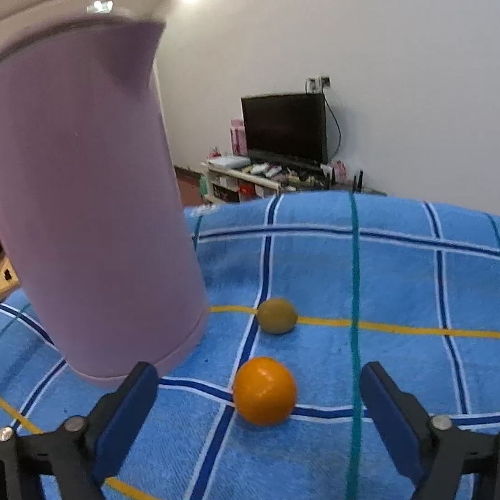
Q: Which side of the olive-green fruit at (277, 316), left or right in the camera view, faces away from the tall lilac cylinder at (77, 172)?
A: Right
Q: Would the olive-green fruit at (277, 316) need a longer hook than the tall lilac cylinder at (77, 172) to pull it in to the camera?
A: Yes
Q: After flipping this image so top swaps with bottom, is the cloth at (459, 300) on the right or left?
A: Right
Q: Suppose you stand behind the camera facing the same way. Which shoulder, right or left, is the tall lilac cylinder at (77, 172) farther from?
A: Right
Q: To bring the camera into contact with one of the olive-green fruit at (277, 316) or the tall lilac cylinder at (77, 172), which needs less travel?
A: The tall lilac cylinder
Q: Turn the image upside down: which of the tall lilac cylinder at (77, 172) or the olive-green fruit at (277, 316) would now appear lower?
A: The tall lilac cylinder
